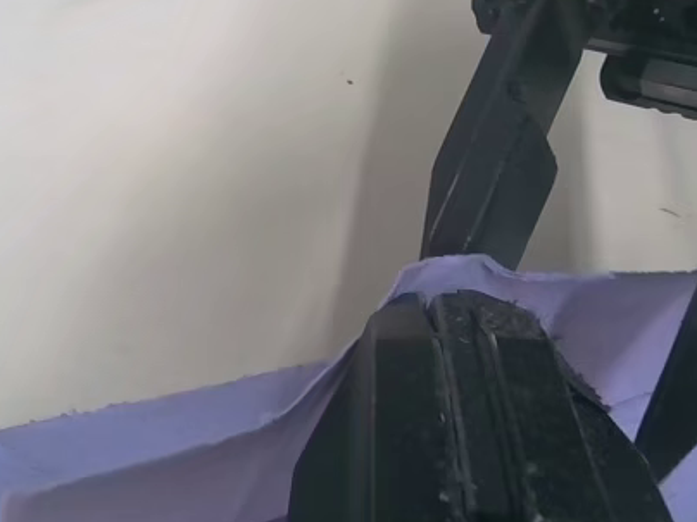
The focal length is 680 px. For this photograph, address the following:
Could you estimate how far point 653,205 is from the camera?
0.650ft

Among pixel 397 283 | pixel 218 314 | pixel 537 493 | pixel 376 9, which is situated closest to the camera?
pixel 537 493

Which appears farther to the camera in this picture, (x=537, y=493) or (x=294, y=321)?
(x=294, y=321)

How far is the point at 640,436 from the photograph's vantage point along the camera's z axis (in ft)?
0.326

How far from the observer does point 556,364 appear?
69 mm

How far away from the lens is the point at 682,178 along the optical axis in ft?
0.670

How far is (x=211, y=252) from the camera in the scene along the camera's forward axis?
0.516ft

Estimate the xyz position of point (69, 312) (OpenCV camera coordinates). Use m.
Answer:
(-0.057, 0.011, 0.141)

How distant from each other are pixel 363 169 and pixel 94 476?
0.117 meters

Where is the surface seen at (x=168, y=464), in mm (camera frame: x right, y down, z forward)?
(-20, 23, 79)

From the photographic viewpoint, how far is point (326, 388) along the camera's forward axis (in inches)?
3.38

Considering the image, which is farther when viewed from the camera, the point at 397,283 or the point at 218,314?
the point at 218,314

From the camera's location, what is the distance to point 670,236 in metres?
0.194

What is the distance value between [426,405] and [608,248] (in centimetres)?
14.2

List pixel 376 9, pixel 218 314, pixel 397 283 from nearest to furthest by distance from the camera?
1. pixel 397 283
2. pixel 218 314
3. pixel 376 9

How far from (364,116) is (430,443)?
0.141 m

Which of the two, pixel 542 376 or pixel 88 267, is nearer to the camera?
pixel 542 376

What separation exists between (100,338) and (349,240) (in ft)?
0.198

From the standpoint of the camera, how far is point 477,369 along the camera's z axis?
6.8 cm

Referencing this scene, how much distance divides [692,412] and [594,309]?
26 mm

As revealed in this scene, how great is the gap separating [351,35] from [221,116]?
0.169 ft

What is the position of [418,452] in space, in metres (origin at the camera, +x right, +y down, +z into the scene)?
(0.006, 0.017, 0.060)

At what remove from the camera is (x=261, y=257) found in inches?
6.26
